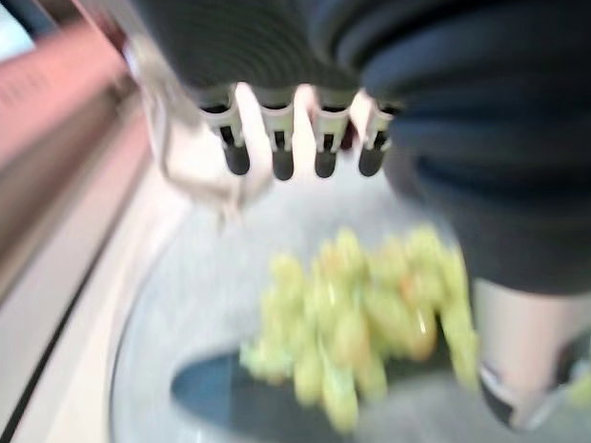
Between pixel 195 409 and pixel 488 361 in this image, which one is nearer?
pixel 488 361

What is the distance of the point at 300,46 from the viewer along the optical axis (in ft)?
0.233

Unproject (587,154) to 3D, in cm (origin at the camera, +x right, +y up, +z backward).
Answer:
(4.1, 0.9, -4.2)

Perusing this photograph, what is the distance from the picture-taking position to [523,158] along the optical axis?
1.76 inches

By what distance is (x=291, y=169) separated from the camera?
0.571 ft

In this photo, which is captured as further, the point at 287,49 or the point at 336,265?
the point at 336,265

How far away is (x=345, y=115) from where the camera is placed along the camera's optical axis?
14.0cm

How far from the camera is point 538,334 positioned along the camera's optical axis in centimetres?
6.1

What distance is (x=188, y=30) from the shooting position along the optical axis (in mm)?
70

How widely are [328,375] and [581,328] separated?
0.535ft

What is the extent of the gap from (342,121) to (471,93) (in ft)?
0.325

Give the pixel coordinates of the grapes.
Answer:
(356, 322)

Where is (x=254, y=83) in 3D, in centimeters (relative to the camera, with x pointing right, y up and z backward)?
(-1.2, 3.9, -8.8)

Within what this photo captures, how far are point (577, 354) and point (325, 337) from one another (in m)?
0.154

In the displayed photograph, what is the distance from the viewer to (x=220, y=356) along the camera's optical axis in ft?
0.913

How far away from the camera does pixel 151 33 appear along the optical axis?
0.240 ft

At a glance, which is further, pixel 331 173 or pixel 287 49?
pixel 331 173

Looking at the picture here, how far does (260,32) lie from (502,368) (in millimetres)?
99
